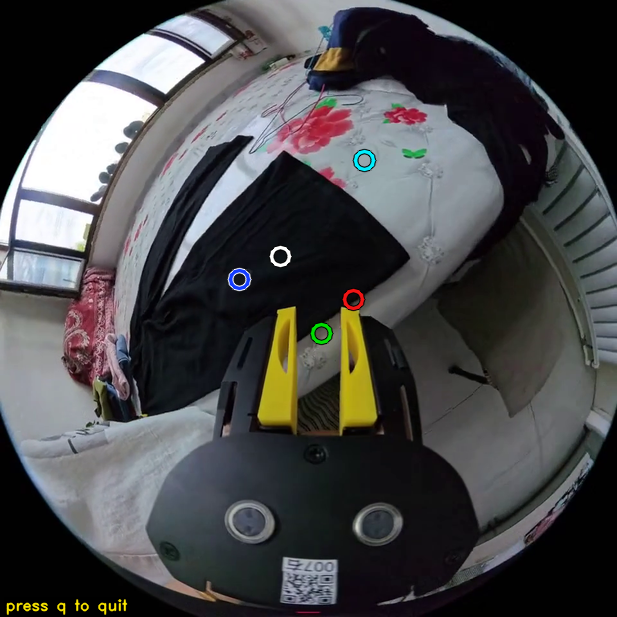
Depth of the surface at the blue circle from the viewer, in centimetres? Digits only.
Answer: 31.9
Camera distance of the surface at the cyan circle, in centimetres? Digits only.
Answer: 22.9
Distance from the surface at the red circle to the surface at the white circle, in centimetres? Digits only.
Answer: 13.6
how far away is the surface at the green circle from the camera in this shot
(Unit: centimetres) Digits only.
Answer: 24.5
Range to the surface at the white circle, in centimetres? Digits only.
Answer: 28.1
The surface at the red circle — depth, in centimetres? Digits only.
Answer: 22.8
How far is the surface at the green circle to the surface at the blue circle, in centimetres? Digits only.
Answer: 18.7
